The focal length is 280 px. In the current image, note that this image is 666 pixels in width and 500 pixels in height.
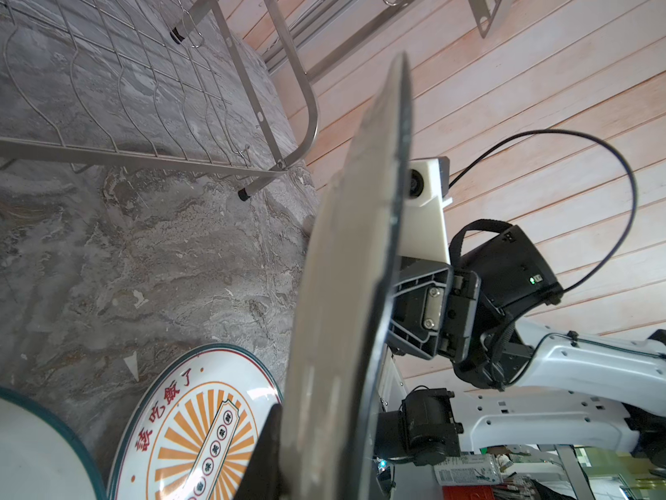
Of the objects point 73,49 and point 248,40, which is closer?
point 73,49

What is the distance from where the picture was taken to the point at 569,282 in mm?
652

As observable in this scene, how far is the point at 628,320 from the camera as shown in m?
0.641

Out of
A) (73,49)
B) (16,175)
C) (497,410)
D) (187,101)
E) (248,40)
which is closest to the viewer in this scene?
(16,175)

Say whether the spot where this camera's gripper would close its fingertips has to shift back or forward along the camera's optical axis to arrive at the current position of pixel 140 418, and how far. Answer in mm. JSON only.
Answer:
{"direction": "forward", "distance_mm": 78}

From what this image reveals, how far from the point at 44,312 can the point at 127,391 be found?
0.235 feet

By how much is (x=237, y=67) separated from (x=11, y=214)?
283mm

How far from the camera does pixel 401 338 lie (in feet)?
0.618

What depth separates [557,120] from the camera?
0.610m

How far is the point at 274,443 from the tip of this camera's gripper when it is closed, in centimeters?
2.7

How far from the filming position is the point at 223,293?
0.296 metres

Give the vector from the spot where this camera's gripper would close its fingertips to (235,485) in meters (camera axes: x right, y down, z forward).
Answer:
(-0.076, 0.135, 0.134)

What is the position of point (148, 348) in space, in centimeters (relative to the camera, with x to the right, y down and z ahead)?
(-14.5, 7.3, 20.7)

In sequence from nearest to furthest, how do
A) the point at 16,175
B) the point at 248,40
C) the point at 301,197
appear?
the point at 16,175 < the point at 301,197 < the point at 248,40

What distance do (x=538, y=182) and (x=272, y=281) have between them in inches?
23.64

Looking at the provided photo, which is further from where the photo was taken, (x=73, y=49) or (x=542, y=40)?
(x=542, y=40)

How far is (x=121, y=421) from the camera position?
0.576ft

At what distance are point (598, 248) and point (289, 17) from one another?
816mm

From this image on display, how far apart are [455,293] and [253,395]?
0.210m

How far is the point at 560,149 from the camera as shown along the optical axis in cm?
61.7

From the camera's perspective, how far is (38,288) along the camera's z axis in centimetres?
15.9

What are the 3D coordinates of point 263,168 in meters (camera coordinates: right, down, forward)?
(-0.122, -0.131, 0.476)

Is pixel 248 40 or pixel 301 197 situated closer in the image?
pixel 301 197

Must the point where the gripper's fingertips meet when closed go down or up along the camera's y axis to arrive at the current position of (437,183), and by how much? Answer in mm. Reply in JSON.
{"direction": "up", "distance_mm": 99}

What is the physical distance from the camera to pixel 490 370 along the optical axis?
286 millimetres

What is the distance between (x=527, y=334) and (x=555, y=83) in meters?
0.541

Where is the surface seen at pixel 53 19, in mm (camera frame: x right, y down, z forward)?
(-243, -187, 227)
